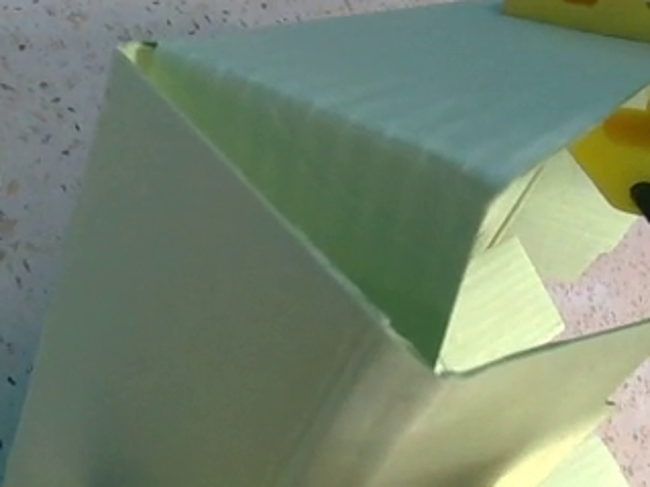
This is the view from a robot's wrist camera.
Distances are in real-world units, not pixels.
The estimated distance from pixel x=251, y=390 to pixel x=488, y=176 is 2.8 cm.
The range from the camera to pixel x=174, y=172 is 7.4 cm.
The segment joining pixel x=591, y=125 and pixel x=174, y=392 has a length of 4.8 cm.
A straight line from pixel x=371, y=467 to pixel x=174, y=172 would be 3.2 cm long.
